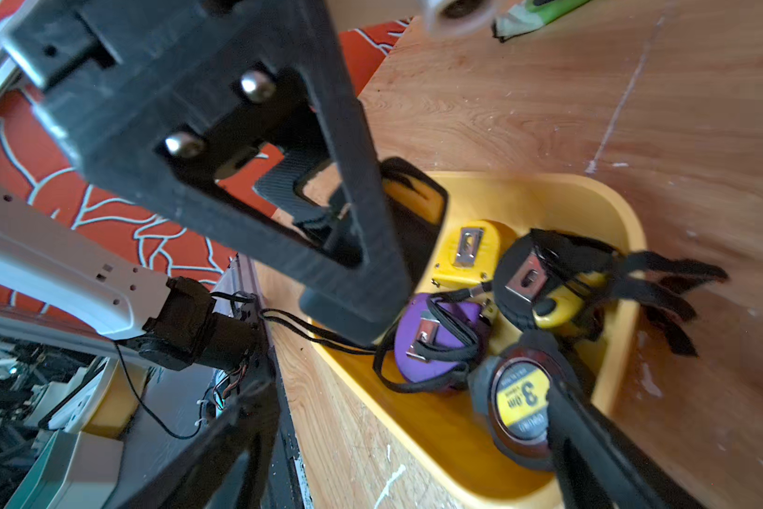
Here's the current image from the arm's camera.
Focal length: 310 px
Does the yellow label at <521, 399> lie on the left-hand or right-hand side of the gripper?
Right
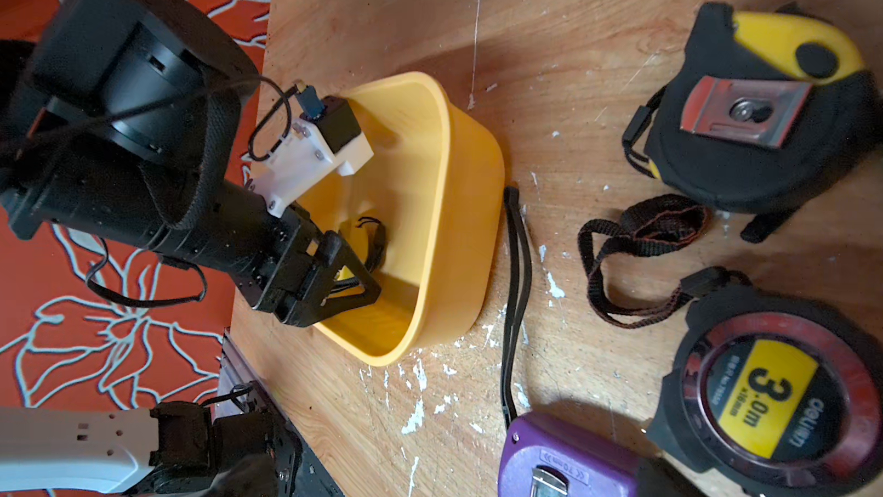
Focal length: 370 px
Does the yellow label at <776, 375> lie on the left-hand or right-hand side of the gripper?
Right
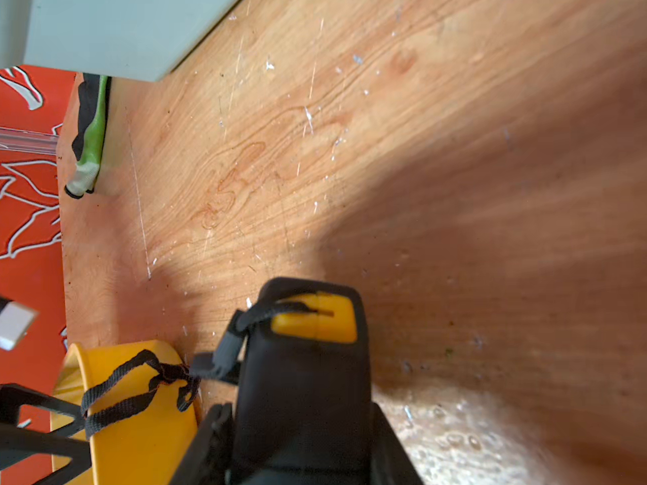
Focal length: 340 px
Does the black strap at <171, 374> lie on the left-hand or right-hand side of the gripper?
Left
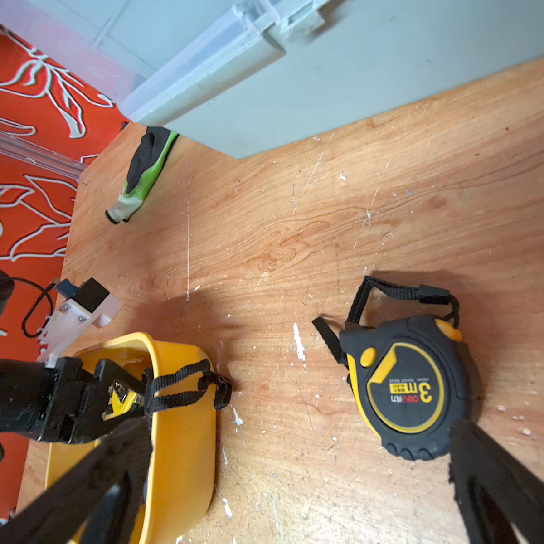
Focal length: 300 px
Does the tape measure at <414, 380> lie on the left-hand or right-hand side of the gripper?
Right
